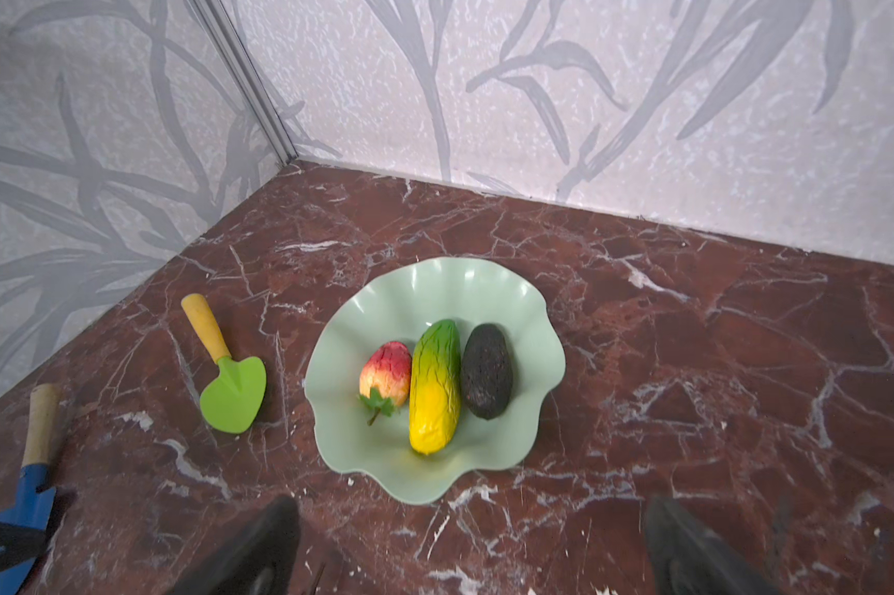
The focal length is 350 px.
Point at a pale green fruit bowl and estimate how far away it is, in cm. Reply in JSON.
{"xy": [414, 300], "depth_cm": 38.8}
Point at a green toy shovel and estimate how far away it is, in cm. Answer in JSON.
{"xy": [234, 386], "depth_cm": 39.2}
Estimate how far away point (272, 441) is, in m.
0.352
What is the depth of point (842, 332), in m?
0.336
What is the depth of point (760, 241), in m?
0.413
